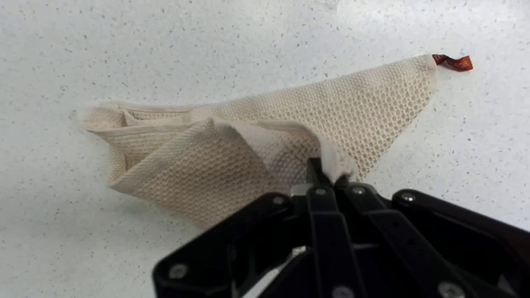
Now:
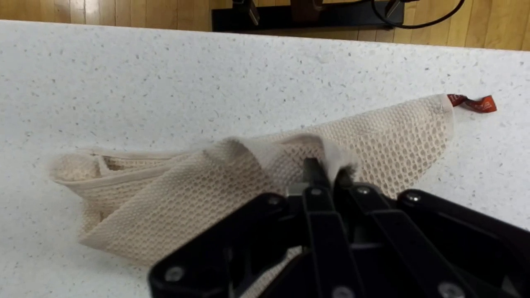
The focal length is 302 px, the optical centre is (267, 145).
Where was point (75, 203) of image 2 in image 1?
[107, 149]
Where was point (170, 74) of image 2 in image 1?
[193, 25]
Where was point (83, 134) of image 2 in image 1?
[115, 85]
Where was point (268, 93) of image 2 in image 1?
[283, 39]
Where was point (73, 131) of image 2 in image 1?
[105, 83]
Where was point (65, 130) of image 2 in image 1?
[98, 82]
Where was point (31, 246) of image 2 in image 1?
[70, 192]
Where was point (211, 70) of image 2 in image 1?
[231, 20]
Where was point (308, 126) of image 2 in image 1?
[319, 67]
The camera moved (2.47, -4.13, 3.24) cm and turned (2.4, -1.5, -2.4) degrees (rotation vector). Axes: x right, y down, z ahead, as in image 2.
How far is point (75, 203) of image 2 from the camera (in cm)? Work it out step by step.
Same point in image 1: (107, 149)
Lens distortion: small
Corrected for the turn = (107, 149) rotated by (-2.4, 1.5, 2.4) degrees = (117, 155)
Disparity in y = 155 - 203 = -48 px
Pixels from centre = 155 - 145 = 10 px
Depth = (focal length × move down - pixels from centre × move ahead) / disparity = (302 × (-4.13) - 10 × 3.24) / (-48) = (-1247.26 - 32.4) / (-48) = -1279.66 / (-48) = 26.7 cm
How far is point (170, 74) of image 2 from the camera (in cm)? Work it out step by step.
Same point in image 1: (193, 25)
Lens distortion: small
Corrected for the turn = (193, 25) rotated by (-2.4, 1.5, 2.4) degrees = (207, 37)
Disparity in x = 207 - 170 = 37 px
Pixels from centre = 207 - 267 = -60 px
Depth = (focal length × move right - pixels from centre × move ahead) / disparity = (302 × 2.47 - (-60) × 3.24) / 37 = (745.94 - (-194.4)) / 37 = 940.34 / 37 = 25.4 cm
